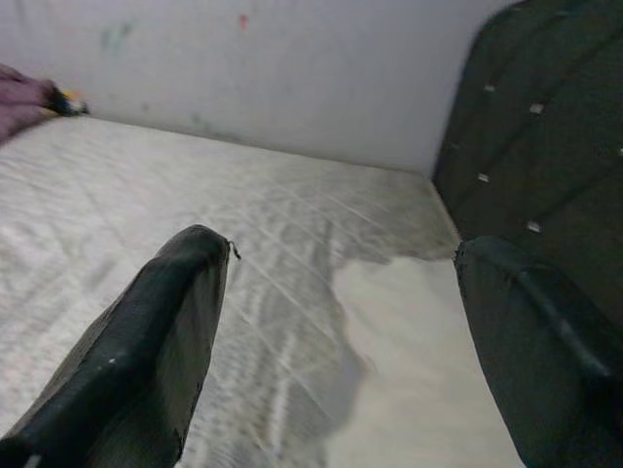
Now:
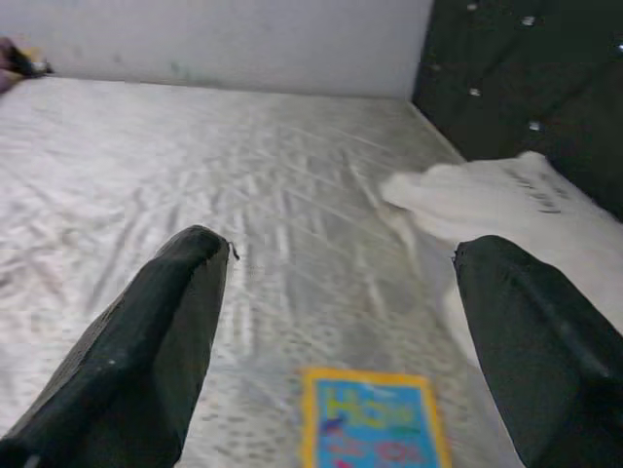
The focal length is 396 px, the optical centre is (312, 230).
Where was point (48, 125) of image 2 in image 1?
[51, 160]
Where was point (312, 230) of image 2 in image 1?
[249, 309]
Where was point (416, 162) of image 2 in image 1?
[408, 245]
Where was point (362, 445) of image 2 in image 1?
out of view
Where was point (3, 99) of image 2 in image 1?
[29, 133]
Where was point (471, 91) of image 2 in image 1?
[480, 176]
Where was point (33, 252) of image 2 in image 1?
out of view
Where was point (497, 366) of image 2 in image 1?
on the gripper
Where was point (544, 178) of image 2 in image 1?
hidden
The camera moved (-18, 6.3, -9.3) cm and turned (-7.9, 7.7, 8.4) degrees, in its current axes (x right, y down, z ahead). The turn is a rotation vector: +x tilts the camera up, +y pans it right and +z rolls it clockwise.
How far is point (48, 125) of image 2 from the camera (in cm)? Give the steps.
Same point in image 1: (51, 160)
Lens distortion: small
Corrected for the turn = (51, 160) rotated by (7.9, -7.7, -8.4) degrees = (-56, 140)
Shift in x = -56 - 48 = -104 px
Pixels from centre = -56 - 312 = -368 px
Depth = (focal length * move right - pixels from centre * move ahead) / shift = (396 * (-18) - (-368) * (-9.3)) / (-104) = (-7128 - 3422.4) / (-104) = -10550.4 / (-104) = 101.4 cm
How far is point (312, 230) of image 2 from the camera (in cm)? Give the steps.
Same point in image 1: (249, 309)
Lens distortion: small
Corrected for the turn = (249, 309) rotated by (7.9, -7.7, -8.4) degrees = (203, 267)
Shift in x = 203 - 312 = -109 px
Pixels from centre = 203 - 312 = -109 px
Depth = (focal length * move right - pixels from centre * move ahead) / shift = (396 * (-18) - (-109) * (-9.3)) / (-109) = (-7128 - 1013.7) / (-109) = -8141.7 / (-109) = 74.7 cm
